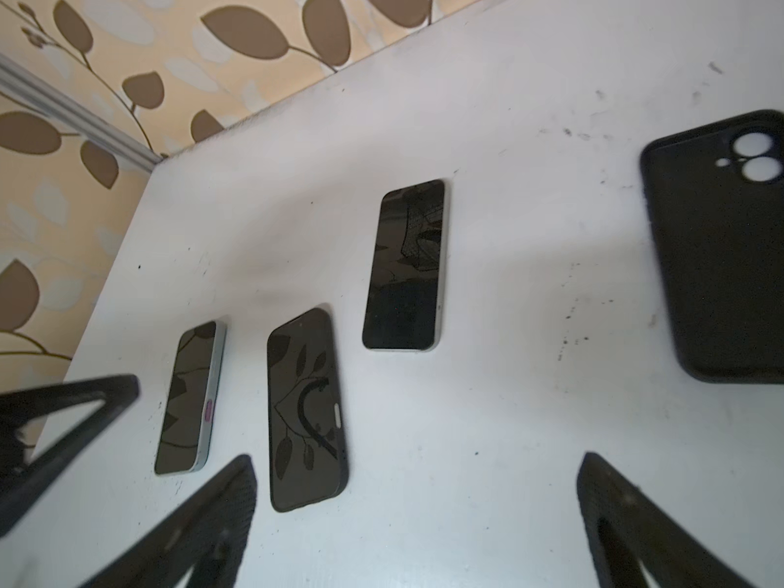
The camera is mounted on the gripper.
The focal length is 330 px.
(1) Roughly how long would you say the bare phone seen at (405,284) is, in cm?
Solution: 14.5 centimeters
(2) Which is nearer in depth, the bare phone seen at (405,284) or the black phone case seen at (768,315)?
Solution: the black phone case
